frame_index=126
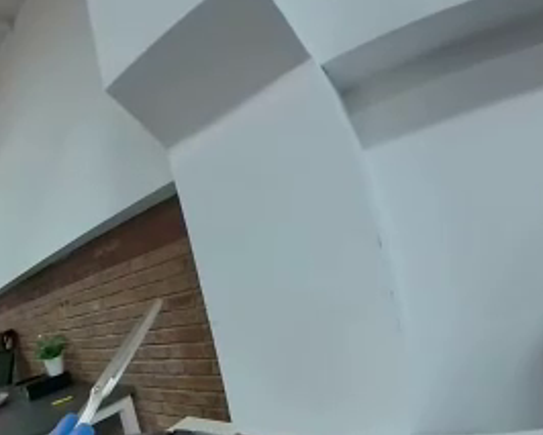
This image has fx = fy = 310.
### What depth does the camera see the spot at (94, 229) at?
Around 100.1 cm.

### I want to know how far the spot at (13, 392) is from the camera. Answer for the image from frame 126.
Looks like 107.7 cm.

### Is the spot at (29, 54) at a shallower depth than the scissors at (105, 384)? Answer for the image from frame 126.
no

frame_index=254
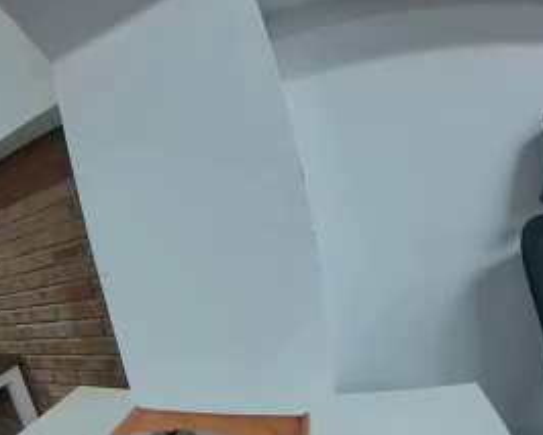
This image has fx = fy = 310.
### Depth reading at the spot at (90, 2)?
About 44.4 cm from the camera.

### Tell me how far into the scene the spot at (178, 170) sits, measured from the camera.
Around 48.6 cm.

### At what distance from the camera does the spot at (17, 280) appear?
Its depth is about 76.6 cm.

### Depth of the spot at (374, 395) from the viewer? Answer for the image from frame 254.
The depth is 45.6 cm.

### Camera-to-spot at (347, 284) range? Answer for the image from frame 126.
Its depth is about 55.7 cm.

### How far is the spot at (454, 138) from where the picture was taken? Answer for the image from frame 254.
About 60.2 cm from the camera.

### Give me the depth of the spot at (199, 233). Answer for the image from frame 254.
Its depth is about 49.0 cm.

